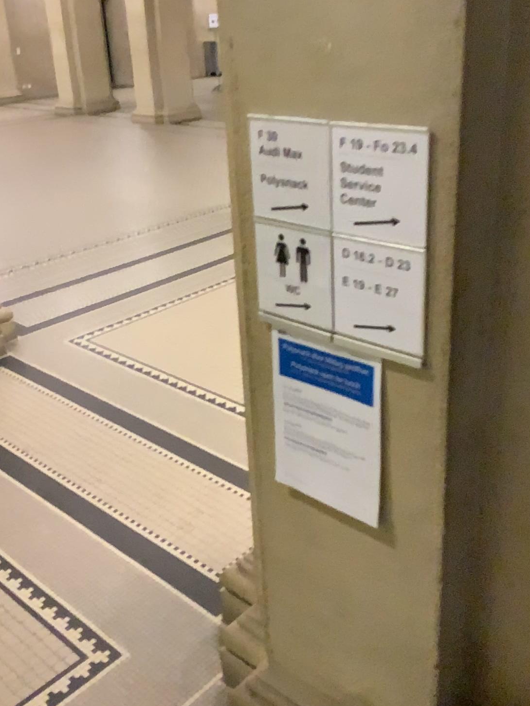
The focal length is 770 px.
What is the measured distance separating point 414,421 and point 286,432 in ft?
1.16

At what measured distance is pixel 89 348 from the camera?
493 centimetres

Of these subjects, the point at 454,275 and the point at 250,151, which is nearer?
the point at 454,275

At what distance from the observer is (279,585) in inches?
81.3

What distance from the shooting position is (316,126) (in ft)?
4.73

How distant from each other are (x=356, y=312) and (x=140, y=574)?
188 centimetres

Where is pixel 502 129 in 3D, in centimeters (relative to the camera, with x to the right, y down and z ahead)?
(42, -40, 134)

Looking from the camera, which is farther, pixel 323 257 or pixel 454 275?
pixel 323 257

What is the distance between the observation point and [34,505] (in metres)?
3.48

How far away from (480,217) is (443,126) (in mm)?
194

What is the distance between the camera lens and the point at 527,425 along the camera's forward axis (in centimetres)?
154

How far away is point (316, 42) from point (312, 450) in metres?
0.88

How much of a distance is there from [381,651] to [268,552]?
1.22 feet

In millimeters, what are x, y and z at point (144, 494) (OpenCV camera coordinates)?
(-538, 630, 3503)

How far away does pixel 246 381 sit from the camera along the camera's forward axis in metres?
1.99

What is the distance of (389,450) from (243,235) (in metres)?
0.59

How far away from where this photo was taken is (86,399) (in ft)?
14.2

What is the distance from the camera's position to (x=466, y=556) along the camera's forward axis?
1.73 meters

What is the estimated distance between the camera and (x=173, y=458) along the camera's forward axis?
3766 mm

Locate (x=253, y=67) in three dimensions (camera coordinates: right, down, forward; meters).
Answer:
(-0.02, -0.57, 1.51)
